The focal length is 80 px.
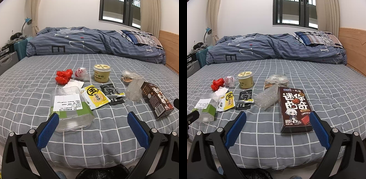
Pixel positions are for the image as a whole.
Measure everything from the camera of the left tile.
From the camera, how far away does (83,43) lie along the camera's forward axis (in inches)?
29.95

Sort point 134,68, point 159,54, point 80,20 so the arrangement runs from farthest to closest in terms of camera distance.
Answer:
point 80,20, point 159,54, point 134,68

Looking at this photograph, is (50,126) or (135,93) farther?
(135,93)

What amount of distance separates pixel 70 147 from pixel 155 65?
118.7 cm

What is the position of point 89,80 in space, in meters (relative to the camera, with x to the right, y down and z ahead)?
(0.000, -0.039, 0.382)

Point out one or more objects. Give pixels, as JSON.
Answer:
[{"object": "clear plastic clamshell box", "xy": [71, 108]}]

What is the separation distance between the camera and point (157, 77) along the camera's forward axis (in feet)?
1.579

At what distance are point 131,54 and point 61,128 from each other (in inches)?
37.70

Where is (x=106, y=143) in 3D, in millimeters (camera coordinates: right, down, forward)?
(40, 130, 170)

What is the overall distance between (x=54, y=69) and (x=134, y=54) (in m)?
0.839

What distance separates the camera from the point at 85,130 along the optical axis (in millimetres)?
194

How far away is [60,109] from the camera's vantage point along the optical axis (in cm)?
18.6

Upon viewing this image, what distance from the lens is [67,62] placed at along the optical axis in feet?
1.937

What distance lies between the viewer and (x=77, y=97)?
22.7 cm

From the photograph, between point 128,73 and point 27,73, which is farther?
point 27,73

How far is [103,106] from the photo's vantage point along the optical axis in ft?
0.862

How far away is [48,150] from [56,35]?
95.4 centimetres

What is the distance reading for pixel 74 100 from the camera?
8.51 inches
